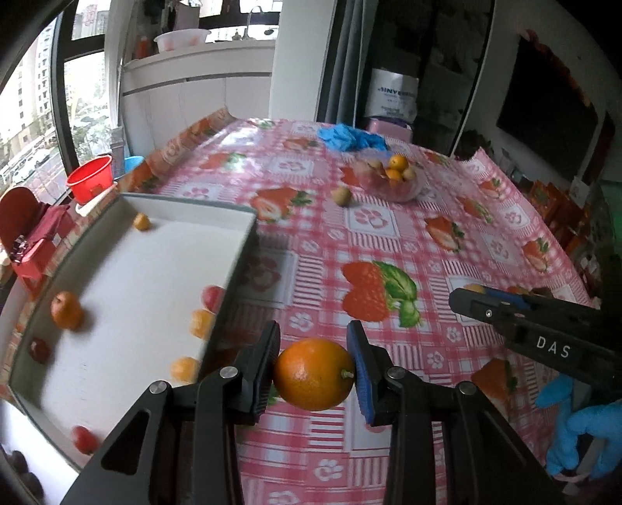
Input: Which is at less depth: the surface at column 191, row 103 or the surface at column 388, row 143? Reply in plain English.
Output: Should be the surface at column 388, row 143.
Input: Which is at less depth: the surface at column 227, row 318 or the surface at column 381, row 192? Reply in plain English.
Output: Should be the surface at column 227, row 318.
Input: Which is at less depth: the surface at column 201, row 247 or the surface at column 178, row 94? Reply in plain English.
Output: Should be the surface at column 201, row 247.
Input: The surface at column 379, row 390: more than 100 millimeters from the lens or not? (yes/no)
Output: No
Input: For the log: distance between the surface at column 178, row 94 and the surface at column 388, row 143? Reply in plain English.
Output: roughly 1404 millimeters
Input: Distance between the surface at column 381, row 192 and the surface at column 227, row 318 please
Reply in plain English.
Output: Close to 281 millimeters.
